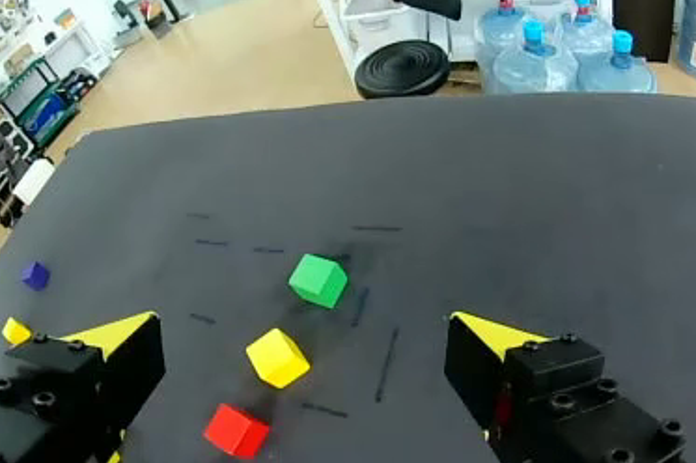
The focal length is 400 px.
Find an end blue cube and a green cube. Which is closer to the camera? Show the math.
End blue cube: at (34, 277), depth ≈ 46.7 cm
Green cube: at (320, 279), depth ≈ 29.5 cm
Compare the depths: 29.5 < 46.7
Closer to the camera: green cube
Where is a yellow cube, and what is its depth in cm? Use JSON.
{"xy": [275, 353], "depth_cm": 26.3}
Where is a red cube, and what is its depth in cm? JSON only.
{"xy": [234, 428], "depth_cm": 23.2}
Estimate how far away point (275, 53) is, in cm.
245.0
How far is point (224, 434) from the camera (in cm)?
23.0
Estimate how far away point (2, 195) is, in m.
2.52
